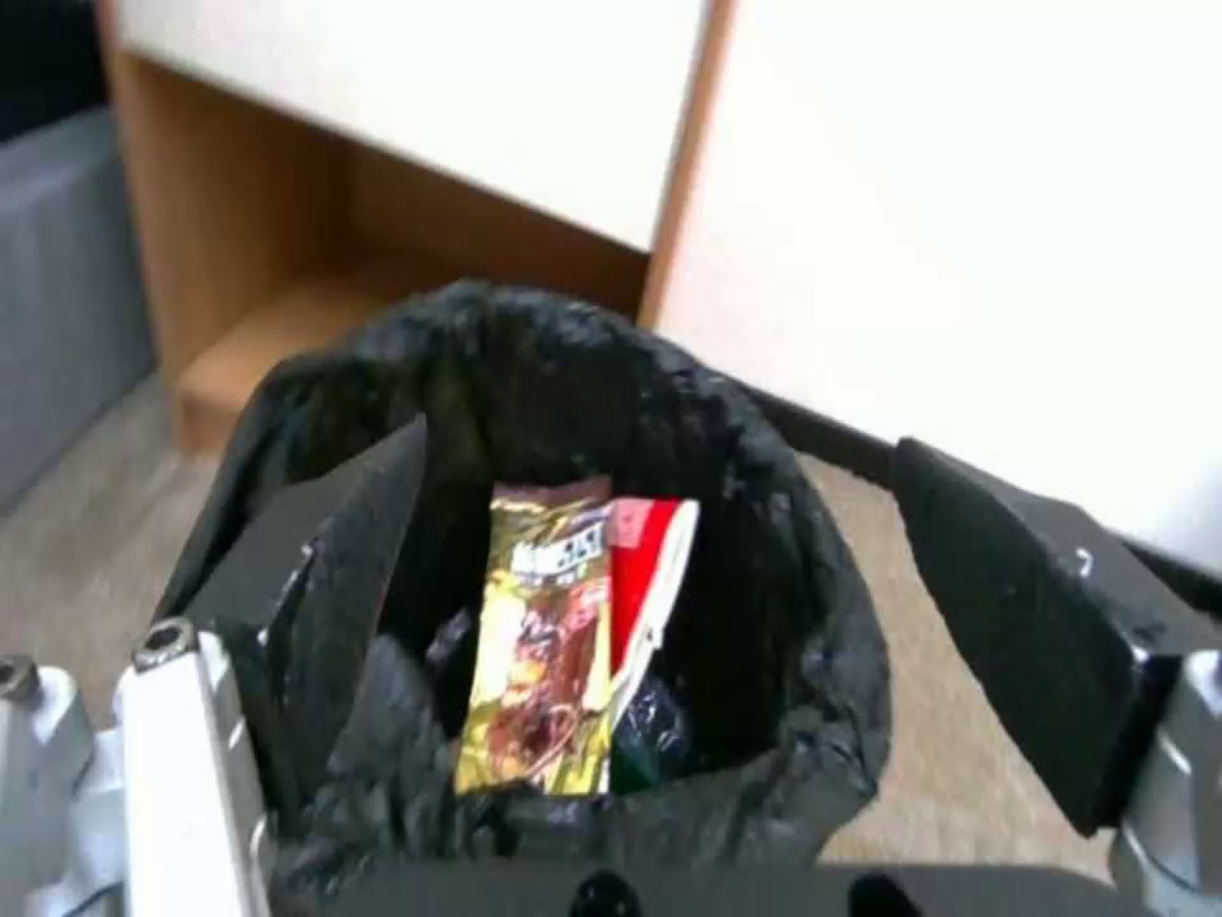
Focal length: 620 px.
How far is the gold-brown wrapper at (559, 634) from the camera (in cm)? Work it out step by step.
Physical size ~ 7.1 cm
Edge pixels: (480, 633), (608, 636)
Apparent size = sqrt((608 - 480)**2 + (636 - 633)**2) = 128 px
Depth = focal length * physical size / apparent size = 620 * 7.1 / 128 = 34.4 cm
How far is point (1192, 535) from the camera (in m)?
0.799
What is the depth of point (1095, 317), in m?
0.702
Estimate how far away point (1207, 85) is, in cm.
59.5
